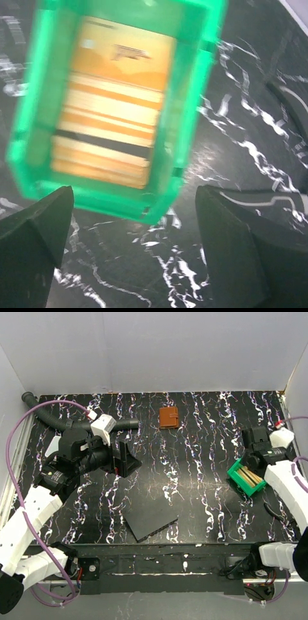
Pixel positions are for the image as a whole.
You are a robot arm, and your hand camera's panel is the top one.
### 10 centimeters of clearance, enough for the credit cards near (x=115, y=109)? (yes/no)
yes

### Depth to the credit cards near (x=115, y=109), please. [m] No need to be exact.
Roughly 0.25 meters.

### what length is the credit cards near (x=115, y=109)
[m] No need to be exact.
Maybe 0.14 meters.

